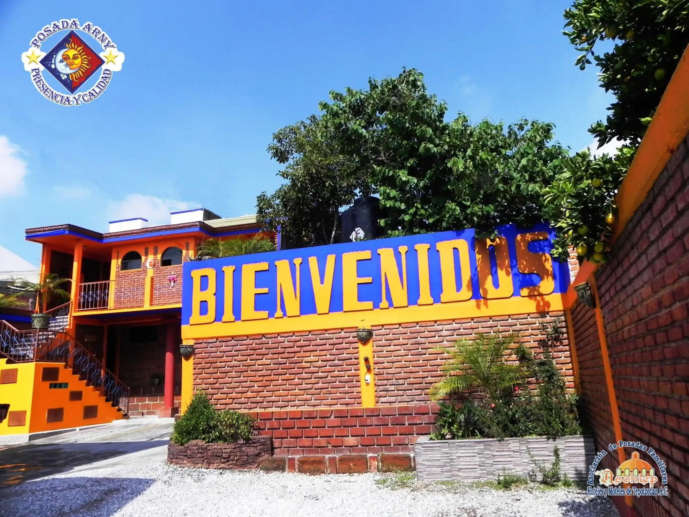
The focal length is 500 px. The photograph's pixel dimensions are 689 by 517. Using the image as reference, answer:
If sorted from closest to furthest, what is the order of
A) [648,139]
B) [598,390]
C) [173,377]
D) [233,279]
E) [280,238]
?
[648,139] → [598,390] → [233,279] → [280,238] → [173,377]

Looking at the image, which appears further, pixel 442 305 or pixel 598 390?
pixel 442 305

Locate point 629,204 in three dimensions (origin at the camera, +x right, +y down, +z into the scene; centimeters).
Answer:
(171, -32, 299)

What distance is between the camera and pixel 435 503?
5.20 meters

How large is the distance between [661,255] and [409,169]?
6.99 m

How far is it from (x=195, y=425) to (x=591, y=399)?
5.44m

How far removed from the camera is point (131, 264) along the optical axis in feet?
57.4

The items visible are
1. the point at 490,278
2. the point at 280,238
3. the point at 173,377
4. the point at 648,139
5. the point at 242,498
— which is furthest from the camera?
the point at 173,377

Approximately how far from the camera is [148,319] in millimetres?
16672

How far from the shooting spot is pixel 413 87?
10.3 m

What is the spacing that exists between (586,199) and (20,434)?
1430 cm

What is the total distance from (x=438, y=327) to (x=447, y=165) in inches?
117

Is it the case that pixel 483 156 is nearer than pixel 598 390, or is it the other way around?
pixel 598 390

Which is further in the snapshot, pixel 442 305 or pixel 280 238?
pixel 280 238

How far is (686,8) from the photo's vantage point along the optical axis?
3.14 m

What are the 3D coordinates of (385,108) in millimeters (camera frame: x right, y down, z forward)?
(850, -3074, 10195)

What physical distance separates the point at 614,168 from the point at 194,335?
6742 millimetres

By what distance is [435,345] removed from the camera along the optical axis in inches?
278

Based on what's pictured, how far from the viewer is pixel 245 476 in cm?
684

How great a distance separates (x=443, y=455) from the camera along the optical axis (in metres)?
5.98

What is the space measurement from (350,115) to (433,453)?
268 inches

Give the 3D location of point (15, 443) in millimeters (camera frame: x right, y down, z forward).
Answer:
(-8047, 4514, 12156)

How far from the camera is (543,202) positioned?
5.81 m
